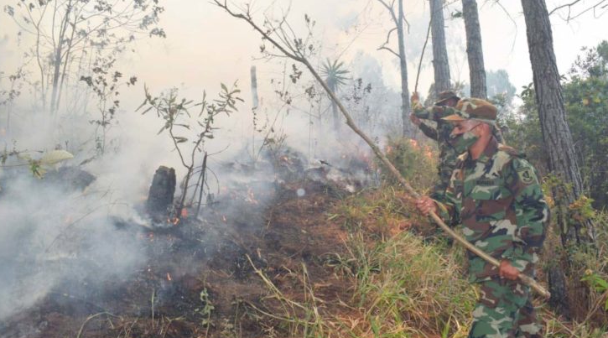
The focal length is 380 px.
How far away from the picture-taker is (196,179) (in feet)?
20.6

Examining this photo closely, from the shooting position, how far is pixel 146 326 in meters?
3.17

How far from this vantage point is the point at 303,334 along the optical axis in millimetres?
3240

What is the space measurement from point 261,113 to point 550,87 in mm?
10591

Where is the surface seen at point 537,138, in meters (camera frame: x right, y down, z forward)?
(4.09, -0.53, 6.59)

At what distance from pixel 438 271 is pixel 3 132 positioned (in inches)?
356

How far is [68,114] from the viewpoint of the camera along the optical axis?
958 centimetres

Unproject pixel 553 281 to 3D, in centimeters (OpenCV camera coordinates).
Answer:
(258, 116, 386)

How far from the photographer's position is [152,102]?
441 centimetres

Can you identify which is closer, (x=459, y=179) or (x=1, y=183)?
(x=459, y=179)

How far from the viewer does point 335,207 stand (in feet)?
19.6

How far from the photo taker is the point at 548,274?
3.91 meters

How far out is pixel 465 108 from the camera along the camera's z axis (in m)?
2.94

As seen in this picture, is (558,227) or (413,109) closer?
(558,227)

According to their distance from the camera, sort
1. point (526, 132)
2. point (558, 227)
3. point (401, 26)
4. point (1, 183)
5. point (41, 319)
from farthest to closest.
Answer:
point (401, 26)
point (526, 132)
point (1, 183)
point (558, 227)
point (41, 319)

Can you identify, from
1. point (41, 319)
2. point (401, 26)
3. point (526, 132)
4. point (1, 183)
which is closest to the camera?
point (41, 319)

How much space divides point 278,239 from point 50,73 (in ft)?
26.1

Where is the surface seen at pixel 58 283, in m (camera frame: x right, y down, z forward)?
(-2.23, 1.04, 3.53)

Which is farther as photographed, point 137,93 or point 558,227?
point 137,93

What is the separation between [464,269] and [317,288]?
1866mm

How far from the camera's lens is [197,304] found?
3552 millimetres

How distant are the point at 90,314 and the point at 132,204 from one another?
71.8 inches

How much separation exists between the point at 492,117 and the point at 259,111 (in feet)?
36.1
